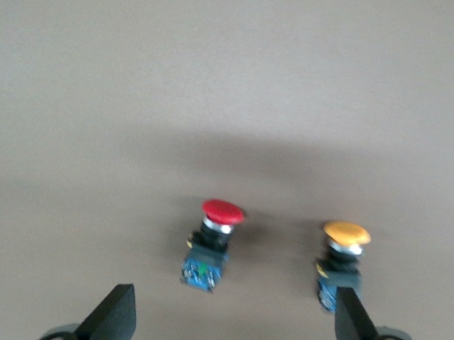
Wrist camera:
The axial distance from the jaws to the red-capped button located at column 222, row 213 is 14.3 cm.
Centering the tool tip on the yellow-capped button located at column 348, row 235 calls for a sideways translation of 9.2 cm right.
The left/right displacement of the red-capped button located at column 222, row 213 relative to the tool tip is 2.2 cm left.
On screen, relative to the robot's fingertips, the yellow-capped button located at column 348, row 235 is higher.
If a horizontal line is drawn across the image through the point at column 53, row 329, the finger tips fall above it.
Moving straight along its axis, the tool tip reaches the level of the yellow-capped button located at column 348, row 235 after 14.5 cm.
